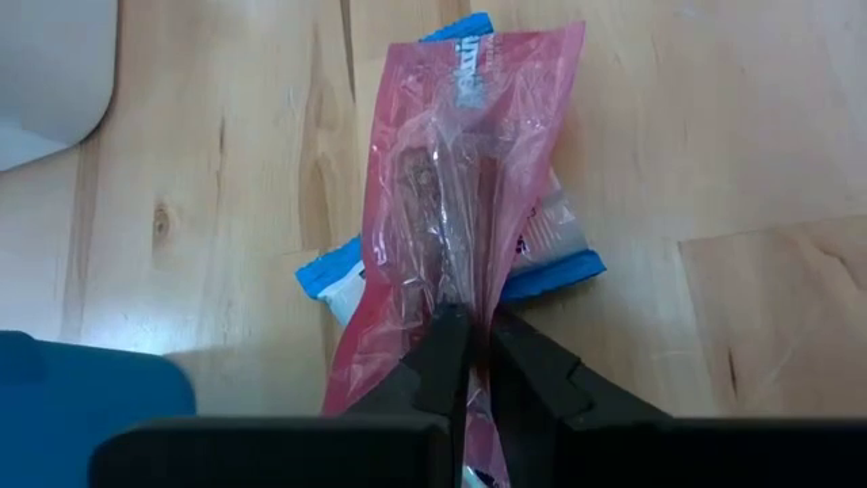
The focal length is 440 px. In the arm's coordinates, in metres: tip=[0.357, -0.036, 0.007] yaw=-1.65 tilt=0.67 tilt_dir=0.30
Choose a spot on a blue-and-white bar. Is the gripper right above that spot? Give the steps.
Blue-and-white bar: pixel (543, 265)
Spot straight below the gripper: (487, 329)
Offset right in the image ≈ 0.017 m
Offset up in the image ≈ 0.013 m
Image right, in the arm's axes = (cos(yaw), sin(yaw)) = (cos(-1.65), sin(-1.65)) = (-0.079, -0.997)
Image up, in the arm's axes = (-sin(yaw), cos(yaw)) = (0.997, -0.079)
Move = offset right × image right + offset up × image up = 0.017 × (-0.079, -0.997) + 0.013 × (0.997, -0.079) = (0.012, -0.018) m
Target = tip + move = (0.357, -0.036) + (0.012, -0.018) = (0.369, -0.054) m
Length of the move = √(0.012² + (-0.018)²) = 0.022 m
Lined up (within 0.02 m)? 0.022 ≥ 0.02, so no
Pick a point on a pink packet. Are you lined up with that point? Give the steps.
Pink packet: pixel (454, 232)
Spot straight below the gripper: (487, 329)
Offset right in the image ≈ -0.003 m
Offset up in the image ≈ 0.020 m
Image right, in the arm's axes = (cos(yaw), sin(yaw)) = (cos(-1.65), sin(-1.65)) = (-0.079, -0.997)
Image up, in the arm's axes = (-sin(yaw), cos(yaw)) = (0.997, -0.079)
Move = offset right × image right + offset up × image up = -0.003 × (-0.079, -0.997) + 0.020 × (0.997, -0.079) = (0.020, 0.001) m
Target = tip + move = (0.357, -0.036) + (0.020, 0.001) = (0.377, -0.035) m
Length of the move = √(0.020² + 0.001²) = 0.02002 m
Lined up (within 0.02 m)? 0.02002 ≥ 0.02, so no
